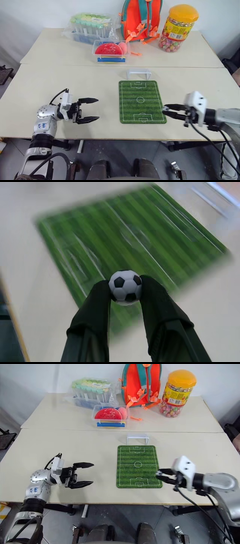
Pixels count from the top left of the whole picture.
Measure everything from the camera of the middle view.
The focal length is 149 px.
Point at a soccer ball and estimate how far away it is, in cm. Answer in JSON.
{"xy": [126, 287], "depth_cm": 8.7}
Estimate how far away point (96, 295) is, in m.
0.074
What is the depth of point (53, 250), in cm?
19.9
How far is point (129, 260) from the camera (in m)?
0.201
